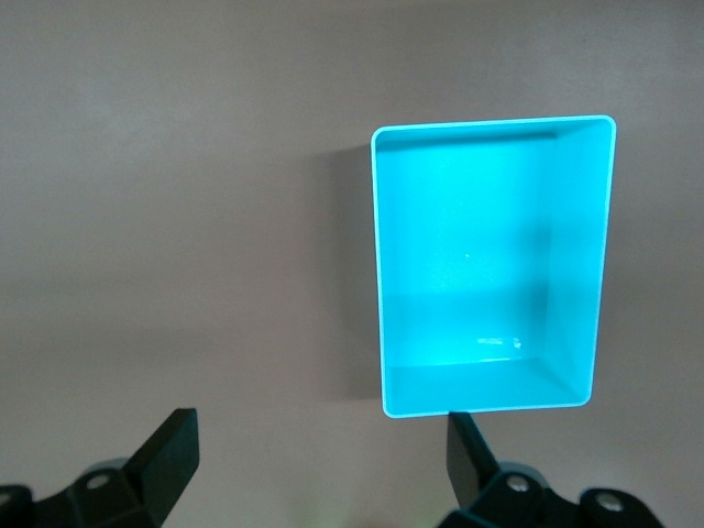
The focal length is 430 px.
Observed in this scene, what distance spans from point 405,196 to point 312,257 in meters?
0.123

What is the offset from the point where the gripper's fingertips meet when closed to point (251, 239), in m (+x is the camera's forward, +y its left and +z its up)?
(0.310, 0.104, 0.089)

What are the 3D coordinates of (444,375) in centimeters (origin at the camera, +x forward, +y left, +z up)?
(50.0, -10.6, -12.9)

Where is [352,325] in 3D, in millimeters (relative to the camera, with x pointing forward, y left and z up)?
(506, 3, -70)

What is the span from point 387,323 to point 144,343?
11.47 inches

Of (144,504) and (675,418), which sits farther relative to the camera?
(675,418)

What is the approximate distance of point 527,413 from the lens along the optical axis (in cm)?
54.1

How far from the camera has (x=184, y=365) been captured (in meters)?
0.514

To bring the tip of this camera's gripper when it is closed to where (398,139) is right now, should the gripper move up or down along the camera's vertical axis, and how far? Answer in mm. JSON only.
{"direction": "up", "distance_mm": 185}

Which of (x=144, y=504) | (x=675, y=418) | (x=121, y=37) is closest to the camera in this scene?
(x=144, y=504)

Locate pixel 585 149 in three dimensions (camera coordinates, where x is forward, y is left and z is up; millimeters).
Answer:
(403, -220, 111)

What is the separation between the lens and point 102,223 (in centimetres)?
46.8

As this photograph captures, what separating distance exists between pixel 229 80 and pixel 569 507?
44.9 centimetres

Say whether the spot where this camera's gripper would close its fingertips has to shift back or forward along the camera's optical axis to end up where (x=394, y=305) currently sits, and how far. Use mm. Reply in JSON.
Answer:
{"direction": "forward", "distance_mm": 334}

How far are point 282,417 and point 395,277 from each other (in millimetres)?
228

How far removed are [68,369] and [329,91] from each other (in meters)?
0.451

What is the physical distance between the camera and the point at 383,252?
0.480 metres

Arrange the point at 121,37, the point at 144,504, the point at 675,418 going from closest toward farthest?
the point at 144,504
the point at 121,37
the point at 675,418

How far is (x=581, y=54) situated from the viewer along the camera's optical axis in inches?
17.06

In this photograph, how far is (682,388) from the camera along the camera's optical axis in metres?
0.527

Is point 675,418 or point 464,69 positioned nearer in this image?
point 464,69

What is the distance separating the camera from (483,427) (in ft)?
1.785

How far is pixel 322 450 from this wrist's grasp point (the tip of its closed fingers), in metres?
0.423

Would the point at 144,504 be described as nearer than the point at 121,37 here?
Yes

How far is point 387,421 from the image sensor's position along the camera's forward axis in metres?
0.539

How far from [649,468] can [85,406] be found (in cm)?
73.0

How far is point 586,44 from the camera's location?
16.96 inches
